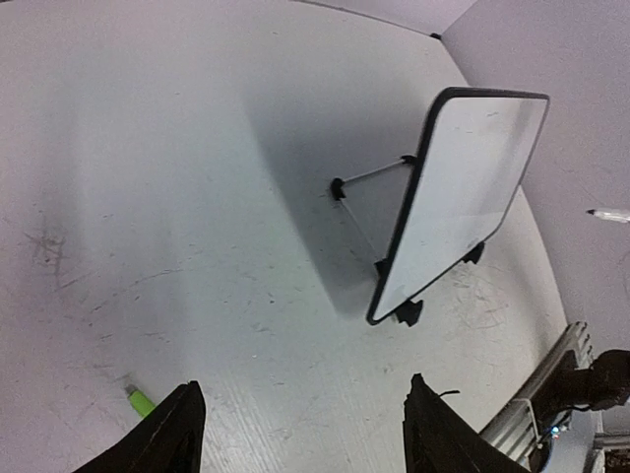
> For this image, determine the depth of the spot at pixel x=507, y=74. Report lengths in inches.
The depth is 23.0 inches.
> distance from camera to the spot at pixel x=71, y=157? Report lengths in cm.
I'd say 24.7 centimeters.
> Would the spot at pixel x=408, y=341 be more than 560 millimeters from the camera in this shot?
no
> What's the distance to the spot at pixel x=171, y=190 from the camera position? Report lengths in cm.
The spot at pixel x=171, y=190 sits about 28.2 centimeters away.
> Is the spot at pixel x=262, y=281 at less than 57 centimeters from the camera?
yes
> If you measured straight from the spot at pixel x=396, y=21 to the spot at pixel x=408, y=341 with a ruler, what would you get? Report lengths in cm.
My estimate is 65.5 centimeters.
